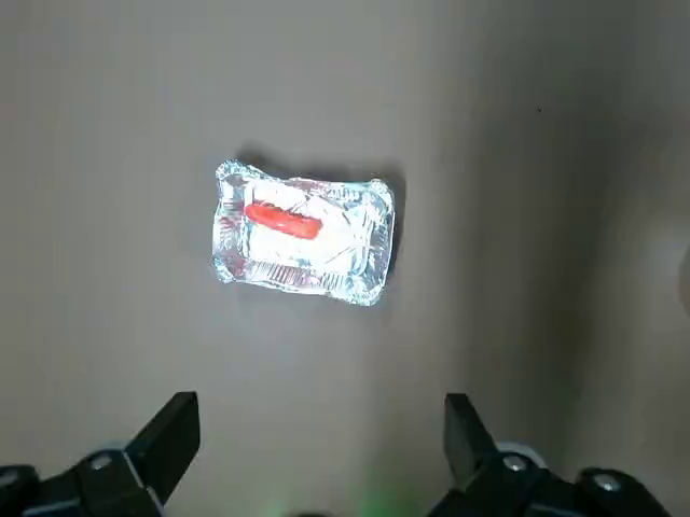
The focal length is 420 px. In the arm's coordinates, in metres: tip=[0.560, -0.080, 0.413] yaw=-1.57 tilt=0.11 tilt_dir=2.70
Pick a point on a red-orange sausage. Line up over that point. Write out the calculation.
Red-orange sausage: pixel (300, 226)
Going straight down, the gripper lands at: (360, 233)
Offset right in the picture ≈ -0.077 m
Offset up in the picture ≈ 0.010 m
Picture right, in the arm's axes = (cos(yaw), sin(yaw)) = (cos(-1.57), sin(-1.57)) = (0.001, -1.000)
Picture up, in the arm's axes = (-sin(yaw), cos(yaw)) = (1.000, 0.001)
Move = offset right × picture right + offset up × picture up = -0.077 × (0.001, -1.000) + 0.010 × (1.000, 0.001) = (0.010, 0.077) m
Target = tip + move = (0.560, -0.080) + (0.010, 0.077) = (0.570, -0.003) m
Length of the move = √(0.010² + 0.077²) = 0.078 m
Lined up to begin with (within 0.02 m)? 0.078 ≥ 0.02, so no
